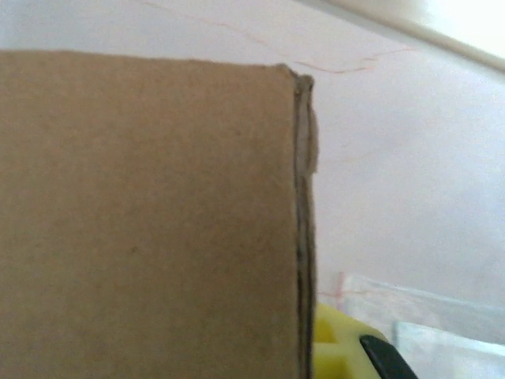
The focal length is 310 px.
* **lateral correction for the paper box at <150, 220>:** Left.
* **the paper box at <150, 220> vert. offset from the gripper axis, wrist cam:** 43 mm up.
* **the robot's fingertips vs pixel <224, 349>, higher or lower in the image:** Higher.
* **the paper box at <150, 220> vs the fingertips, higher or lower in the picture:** Higher.
